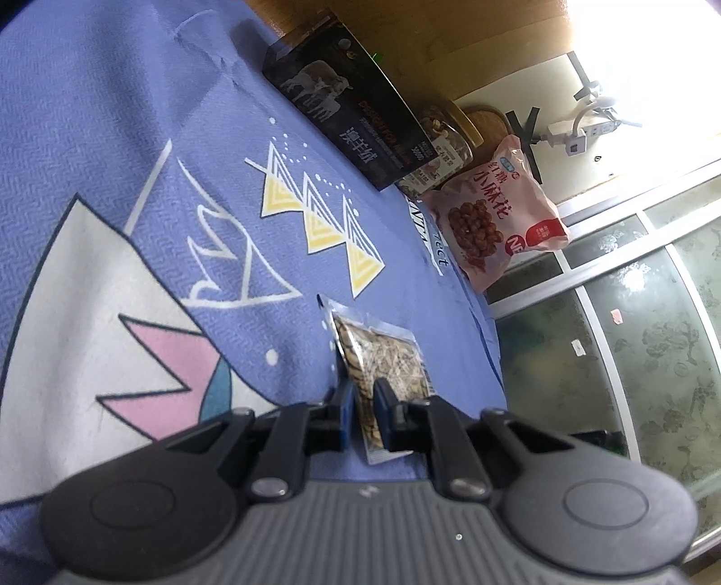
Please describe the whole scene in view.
A table is covered with a blue cloth bearing white, yellow and pink patterns, and a clear packet with brown contents lies on it in front of a black gripper. Farther back stand a black box, a clear jar and a pink bag. Frosted glass panels in pale frames and a white power strip on the wall are visible in the background.
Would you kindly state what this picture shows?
The picture shows a black gripper over a blue patterned tablecloth, with a clear packet near its fingers and a box, a jar and a pink bag farther back.
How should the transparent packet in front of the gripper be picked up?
It should be grasped gently but securely, so that the thin plastic does not tear and spill its contents.
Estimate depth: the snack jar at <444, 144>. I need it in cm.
43.2 centimetres
